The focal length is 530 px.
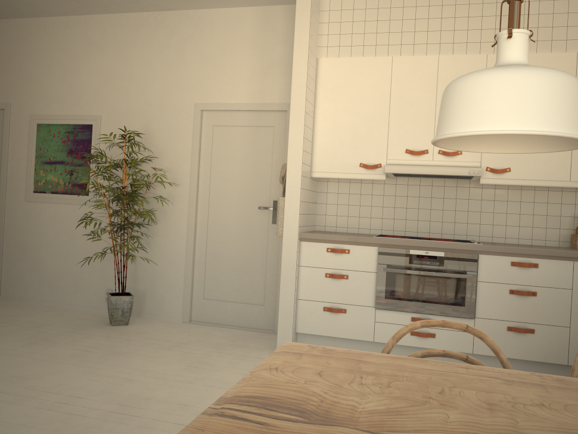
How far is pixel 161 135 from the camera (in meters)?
4.95

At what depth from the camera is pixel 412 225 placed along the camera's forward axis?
4356mm

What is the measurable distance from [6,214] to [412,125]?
4.14m

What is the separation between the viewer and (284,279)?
4.01 meters

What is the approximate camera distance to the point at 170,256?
493 cm

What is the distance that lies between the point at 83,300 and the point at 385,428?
15.9 feet

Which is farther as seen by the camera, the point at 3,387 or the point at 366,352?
the point at 3,387

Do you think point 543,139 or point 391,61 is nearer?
point 543,139

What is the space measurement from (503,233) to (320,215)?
148 cm

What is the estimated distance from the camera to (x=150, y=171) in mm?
4981

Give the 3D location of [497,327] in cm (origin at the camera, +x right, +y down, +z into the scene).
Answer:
(143, 76, 366)

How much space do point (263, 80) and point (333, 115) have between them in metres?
0.88

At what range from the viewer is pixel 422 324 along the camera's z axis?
143 cm

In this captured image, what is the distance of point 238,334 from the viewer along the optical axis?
4.58 meters

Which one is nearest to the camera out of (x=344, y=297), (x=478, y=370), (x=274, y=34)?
(x=478, y=370)

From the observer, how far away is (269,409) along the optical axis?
91 cm

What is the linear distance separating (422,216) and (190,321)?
230cm

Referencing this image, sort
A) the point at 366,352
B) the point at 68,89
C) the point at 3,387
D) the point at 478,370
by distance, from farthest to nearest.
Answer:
the point at 68,89, the point at 3,387, the point at 366,352, the point at 478,370

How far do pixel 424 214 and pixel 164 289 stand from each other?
246 centimetres

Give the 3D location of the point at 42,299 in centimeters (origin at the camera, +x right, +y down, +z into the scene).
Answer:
(-248, 83, 530)

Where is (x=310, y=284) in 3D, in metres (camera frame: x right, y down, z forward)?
(0.16, 0.51, 4.01)

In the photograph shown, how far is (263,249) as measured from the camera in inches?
186

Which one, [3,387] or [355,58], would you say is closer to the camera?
[3,387]
